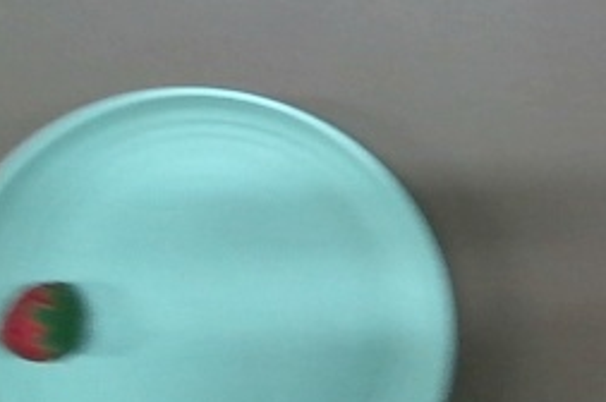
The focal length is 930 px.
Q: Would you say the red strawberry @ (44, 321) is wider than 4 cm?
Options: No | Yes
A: No
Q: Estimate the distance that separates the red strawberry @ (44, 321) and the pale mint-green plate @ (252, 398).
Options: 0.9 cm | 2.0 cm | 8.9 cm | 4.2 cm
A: 8.9 cm
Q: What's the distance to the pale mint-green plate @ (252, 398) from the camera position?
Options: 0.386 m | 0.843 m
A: 0.386 m
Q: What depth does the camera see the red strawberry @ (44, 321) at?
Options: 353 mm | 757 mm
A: 353 mm
